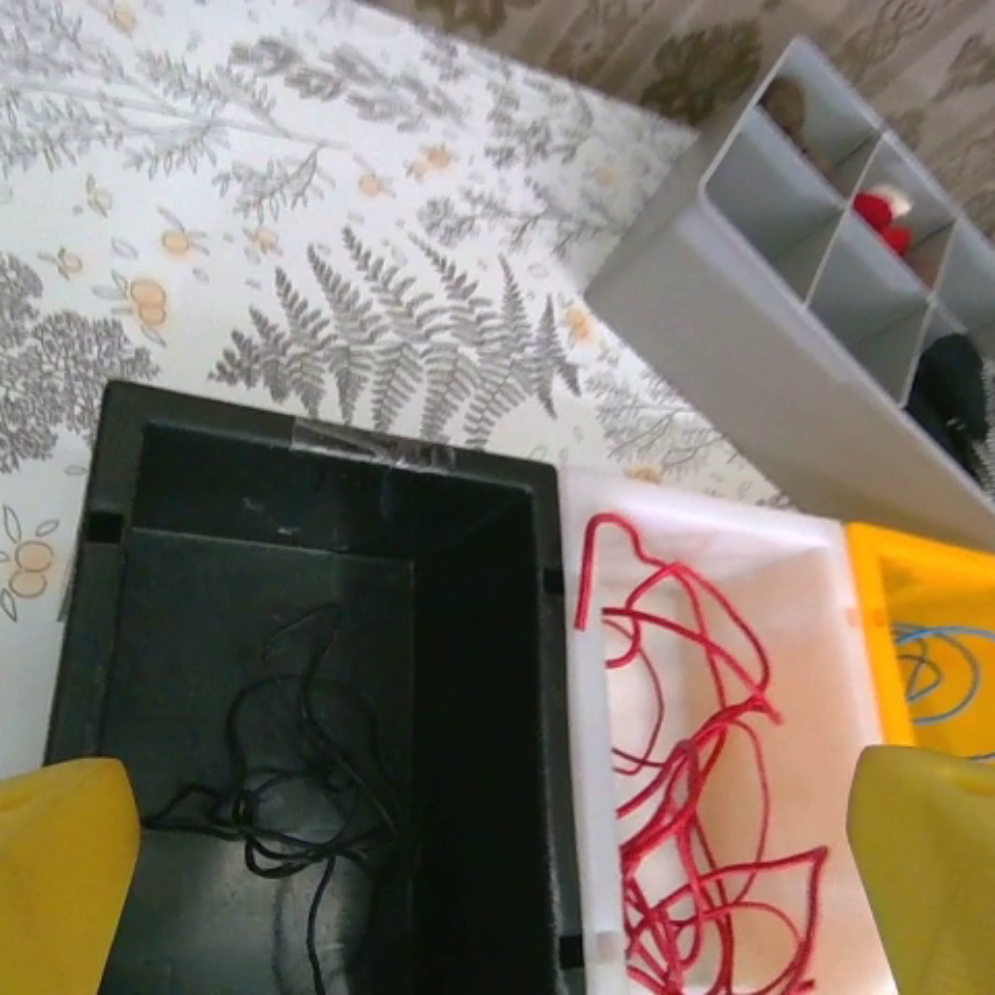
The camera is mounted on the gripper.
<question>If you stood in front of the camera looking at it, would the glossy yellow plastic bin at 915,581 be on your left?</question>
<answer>yes</answer>
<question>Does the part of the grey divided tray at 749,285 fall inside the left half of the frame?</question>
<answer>no</answer>
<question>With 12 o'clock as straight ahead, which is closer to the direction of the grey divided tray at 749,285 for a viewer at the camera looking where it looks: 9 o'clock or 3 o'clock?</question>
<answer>3 o'clock</answer>
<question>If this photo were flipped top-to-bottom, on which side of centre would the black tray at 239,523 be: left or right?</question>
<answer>left</answer>
